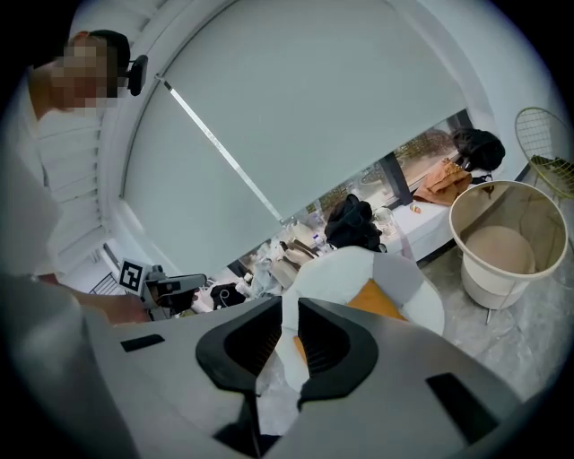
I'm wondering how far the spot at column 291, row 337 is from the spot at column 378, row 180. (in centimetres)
134.2 centimeters.
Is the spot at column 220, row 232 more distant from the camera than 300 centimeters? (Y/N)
N.
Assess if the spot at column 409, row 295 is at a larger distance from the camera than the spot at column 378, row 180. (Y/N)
N.
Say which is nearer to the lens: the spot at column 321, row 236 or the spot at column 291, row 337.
The spot at column 291, row 337.
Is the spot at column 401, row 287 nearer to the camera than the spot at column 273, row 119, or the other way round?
The spot at column 401, row 287.
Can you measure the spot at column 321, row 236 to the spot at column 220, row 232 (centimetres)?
84.1 centimeters.
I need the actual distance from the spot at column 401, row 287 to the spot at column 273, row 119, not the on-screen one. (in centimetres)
109.1 centimeters.
